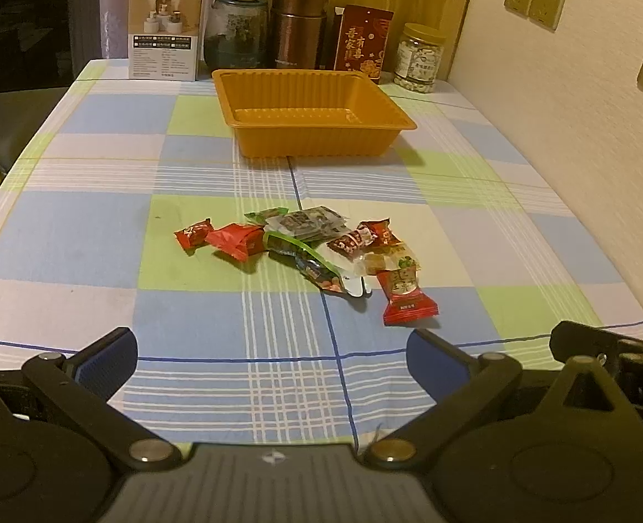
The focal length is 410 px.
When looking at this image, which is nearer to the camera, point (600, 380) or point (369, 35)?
point (600, 380)

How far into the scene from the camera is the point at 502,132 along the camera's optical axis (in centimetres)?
79.3

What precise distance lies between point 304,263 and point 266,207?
116 millimetres

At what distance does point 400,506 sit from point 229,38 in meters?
0.807

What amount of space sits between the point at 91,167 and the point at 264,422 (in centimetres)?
39.6

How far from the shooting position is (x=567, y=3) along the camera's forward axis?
21.27 inches

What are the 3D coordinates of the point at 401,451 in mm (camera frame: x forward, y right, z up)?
(64, 14, -32)

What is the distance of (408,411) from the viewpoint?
0.326 meters

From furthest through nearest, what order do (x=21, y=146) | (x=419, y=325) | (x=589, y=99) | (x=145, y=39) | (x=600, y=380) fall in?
(x=21, y=146)
(x=145, y=39)
(x=589, y=99)
(x=419, y=325)
(x=600, y=380)

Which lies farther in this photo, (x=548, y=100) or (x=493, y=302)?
(x=548, y=100)

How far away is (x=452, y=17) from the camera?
84.3 centimetres

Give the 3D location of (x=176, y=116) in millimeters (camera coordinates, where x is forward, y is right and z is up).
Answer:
(606, -231, 233)

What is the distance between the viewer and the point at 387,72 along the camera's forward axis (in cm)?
92.0

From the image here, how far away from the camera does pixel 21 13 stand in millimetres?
648

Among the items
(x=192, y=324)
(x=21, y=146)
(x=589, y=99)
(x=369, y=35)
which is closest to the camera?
(x=192, y=324)

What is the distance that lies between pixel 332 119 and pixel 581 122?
1.457 ft

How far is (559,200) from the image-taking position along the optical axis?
637 mm

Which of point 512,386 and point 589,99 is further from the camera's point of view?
point 589,99

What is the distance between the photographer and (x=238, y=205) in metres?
0.479

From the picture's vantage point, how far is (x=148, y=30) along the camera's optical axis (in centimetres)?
62.1

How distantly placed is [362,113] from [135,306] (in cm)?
51.1

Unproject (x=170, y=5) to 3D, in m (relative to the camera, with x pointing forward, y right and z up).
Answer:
(0.596, -0.258, 0.454)

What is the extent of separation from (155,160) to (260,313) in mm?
282
